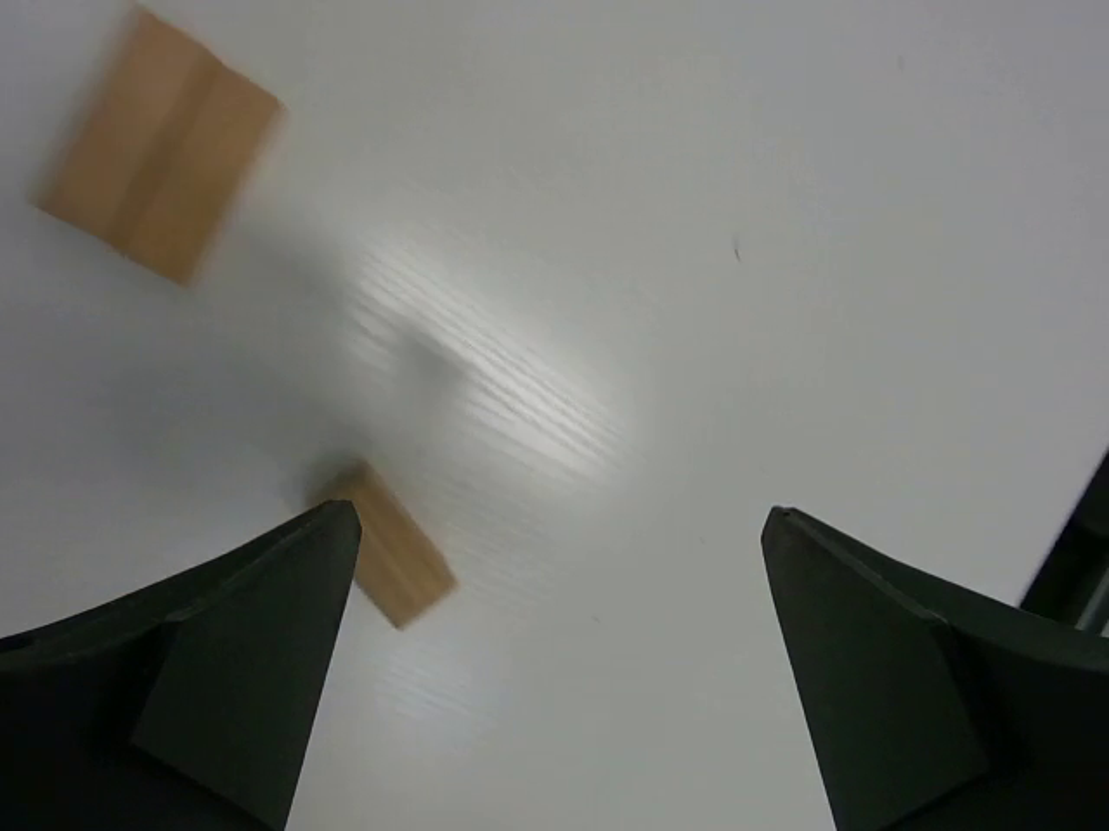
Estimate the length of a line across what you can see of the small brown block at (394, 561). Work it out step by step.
Real span ≈ 6.3 cm
Endpoints: (333, 487), (430, 605)
Span in the image = √((430 − 333)² + (605 − 487)²) = 153 px
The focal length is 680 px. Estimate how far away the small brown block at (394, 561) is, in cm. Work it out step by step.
Distance from the camera = focal length × real span / span in the image = 680 × 6.3 / 153 = 28.0 cm
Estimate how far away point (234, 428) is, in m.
0.266
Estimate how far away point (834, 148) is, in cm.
33.6
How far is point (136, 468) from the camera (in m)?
0.257
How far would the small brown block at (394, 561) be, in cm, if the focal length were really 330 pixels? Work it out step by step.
Distance from the camera = focal length × real span / span in the image = 330 × 6.3 / 153 = 13.6 cm
